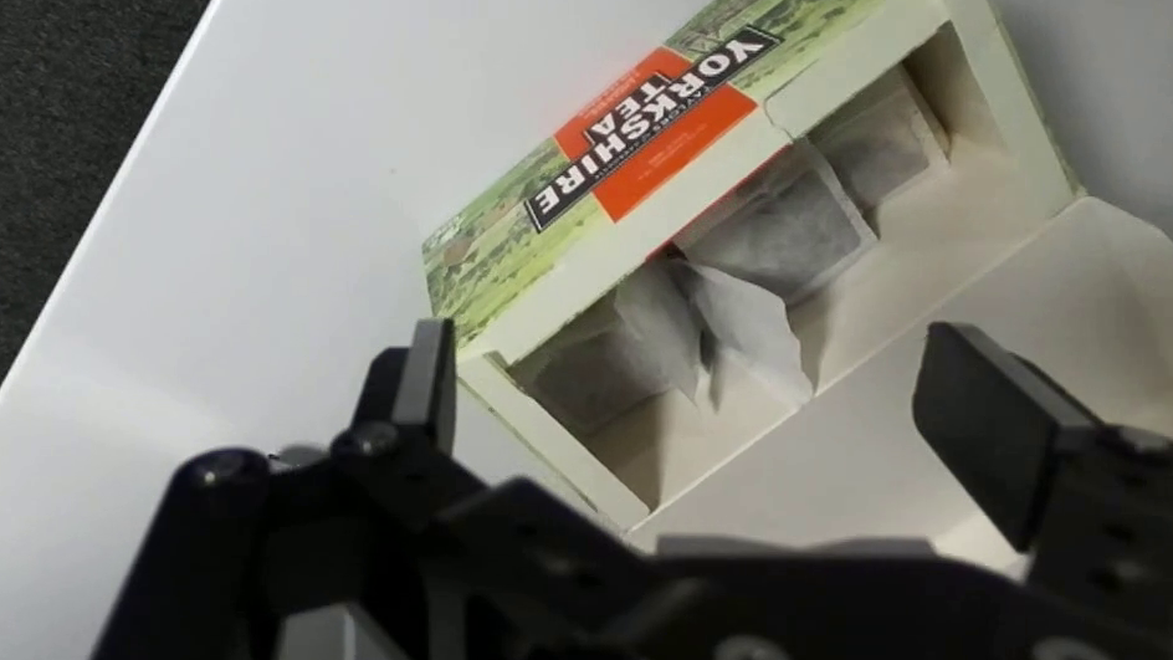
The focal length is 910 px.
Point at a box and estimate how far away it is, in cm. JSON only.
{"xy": [856, 19], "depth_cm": 32.6}
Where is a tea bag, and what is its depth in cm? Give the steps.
Position in the image: (784, 233)
Endpoints: (731, 275), (842, 187)
Span in the image = sqrt((842 - 731)^2 + (275 - 187)^2) = 142 px
True span: about 6.4 cm
Distance = focal length * true span / span in the image = 910 * 6.4 / 142 = 41.0 cm
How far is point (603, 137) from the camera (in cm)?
39.4
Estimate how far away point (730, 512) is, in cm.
41.7
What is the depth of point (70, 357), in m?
0.441
